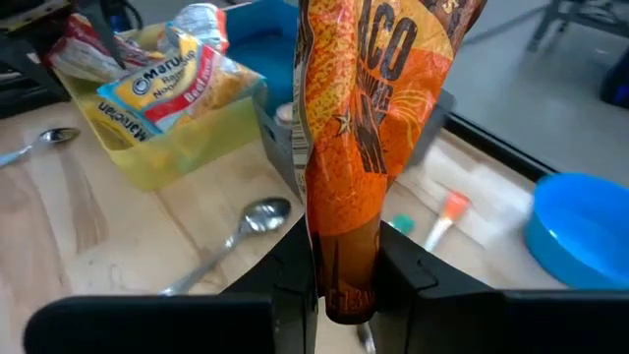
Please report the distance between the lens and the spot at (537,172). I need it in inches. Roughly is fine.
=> The depth of the spot at (537,172) is 14in.
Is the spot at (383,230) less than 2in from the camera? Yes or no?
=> No
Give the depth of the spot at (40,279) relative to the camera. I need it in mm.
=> The distance from the camera to the spot at (40,279) is 279mm.
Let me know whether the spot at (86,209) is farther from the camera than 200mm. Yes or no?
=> Yes
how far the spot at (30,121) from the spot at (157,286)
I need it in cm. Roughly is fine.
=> Straight-line distance, the spot at (30,121) to the spot at (157,286): 34cm.
